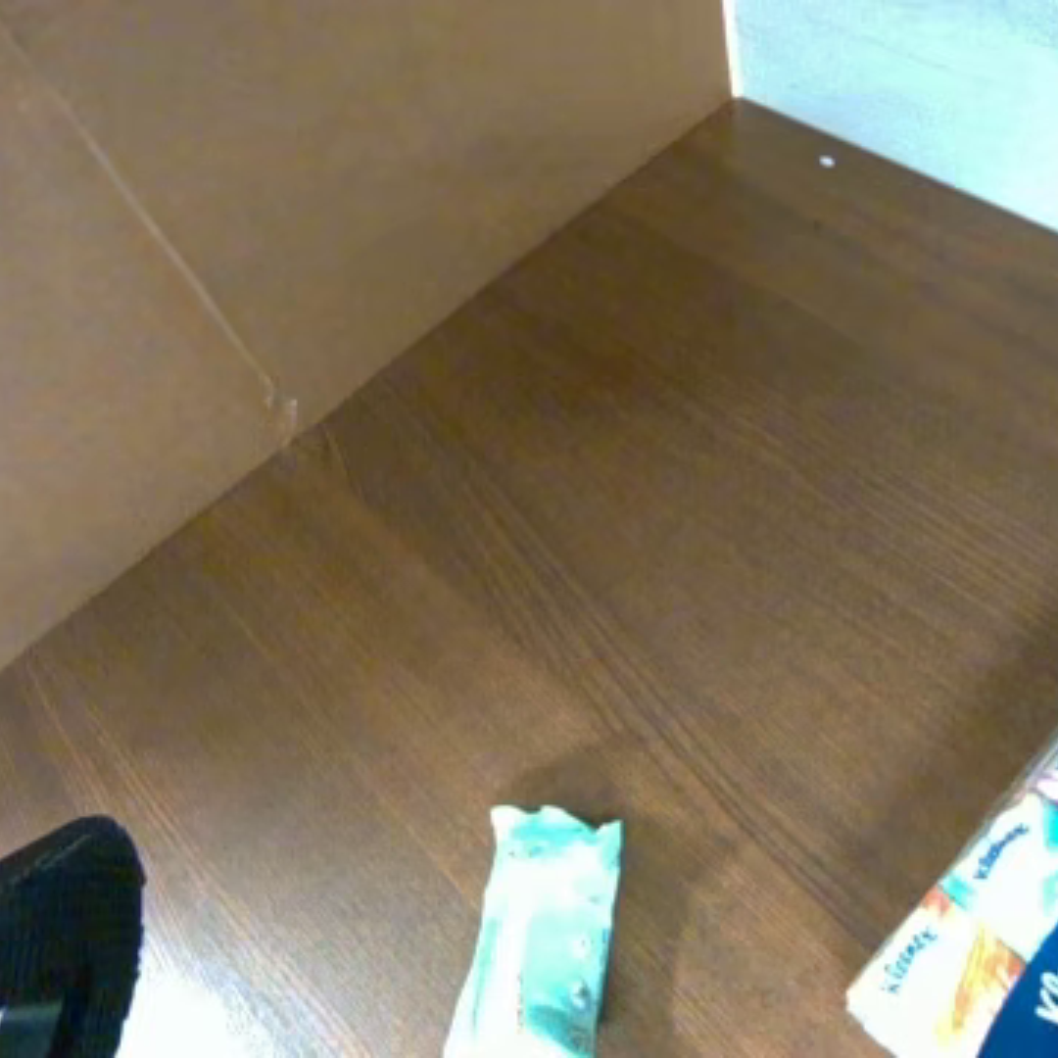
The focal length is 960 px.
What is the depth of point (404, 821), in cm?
46.4
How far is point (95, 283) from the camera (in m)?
0.473
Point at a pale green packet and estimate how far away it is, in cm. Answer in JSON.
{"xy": [527, 1015], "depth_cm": 36.6}
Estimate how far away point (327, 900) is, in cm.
45.0
